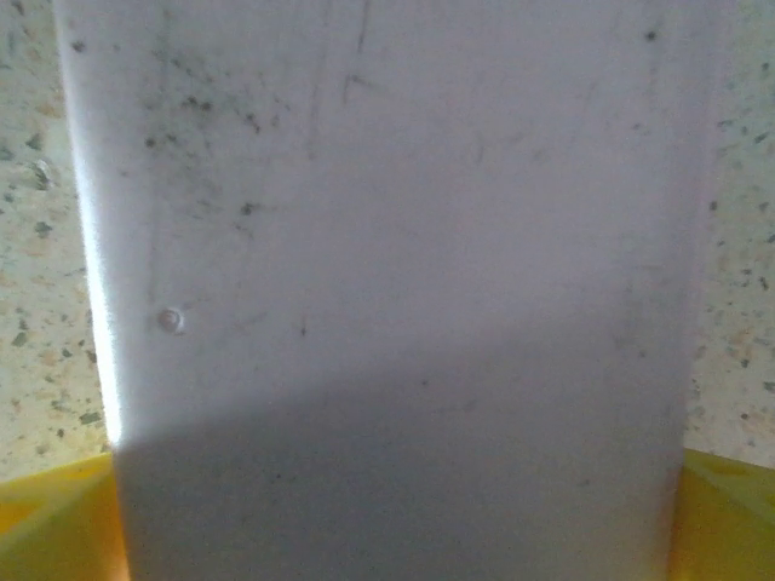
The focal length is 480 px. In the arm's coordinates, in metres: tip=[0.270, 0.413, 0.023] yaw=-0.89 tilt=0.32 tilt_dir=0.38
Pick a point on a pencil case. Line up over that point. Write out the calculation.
Pencil case: at (388, 266)
Where the gripper would land: (396, 471)
Error right in the picture ~ -0.002 m
Error up in the picture ~ 0.042 m
Picture right, in the arm's axes = (cos(yaw), sin(yaw)) = (cos(-0.89), sin(-0.89)) = (0.629, -0.777)
Picture up, in the arm's axes = (-sin(yaw), cos(yaw)) = (0.777, 0.629)
Move = error right * picture right + error up * picture up = -0.002 * (0.629, -0.777) + 0.042 * (0.777, 0.629) = (0.031, 0.028) m
New position = tip + move = (0.270, 0.413) + (0.031, 0.028) = (0.301, 0.441) m
Distance to move = sqrt(0.031**2 + 0.028**2) = 0.042 m
Lined up already (within 0.02 m)? 0.042 >= 0.02, so no
